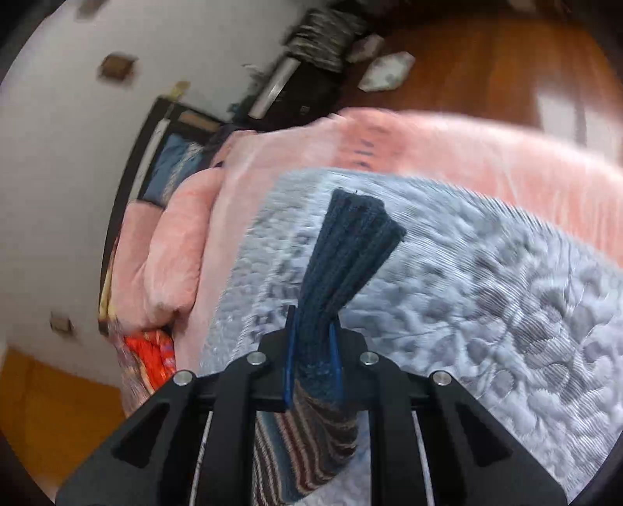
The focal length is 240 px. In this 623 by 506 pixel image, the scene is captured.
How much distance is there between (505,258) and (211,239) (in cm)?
78.9

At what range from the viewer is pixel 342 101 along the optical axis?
1307 mm

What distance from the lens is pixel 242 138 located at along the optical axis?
100.2cm

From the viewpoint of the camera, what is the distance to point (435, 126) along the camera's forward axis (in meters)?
0.230

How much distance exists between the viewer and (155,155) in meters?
1.230

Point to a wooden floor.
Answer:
(486,62)

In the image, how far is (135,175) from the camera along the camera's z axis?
4.012 ft

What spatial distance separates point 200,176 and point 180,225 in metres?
0.245

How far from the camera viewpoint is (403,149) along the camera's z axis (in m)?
0.254

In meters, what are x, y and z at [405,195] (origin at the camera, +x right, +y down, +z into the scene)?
(0.094, -0.061, 0.225)

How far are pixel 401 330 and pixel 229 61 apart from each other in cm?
190.5

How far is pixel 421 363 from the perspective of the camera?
162mm

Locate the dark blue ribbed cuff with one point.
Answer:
(350, 249)

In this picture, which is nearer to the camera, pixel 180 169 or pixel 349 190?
pixel 349 190

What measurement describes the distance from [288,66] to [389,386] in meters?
1.598

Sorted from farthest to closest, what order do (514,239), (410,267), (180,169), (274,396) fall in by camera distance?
(180,169) > (410,267) > (514,239) > (274,396)

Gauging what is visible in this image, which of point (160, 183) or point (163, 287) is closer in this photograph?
point (163, 287)

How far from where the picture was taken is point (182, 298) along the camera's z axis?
68.6 centimetres

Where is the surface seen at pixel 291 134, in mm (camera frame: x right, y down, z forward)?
(-56, -301, 544)
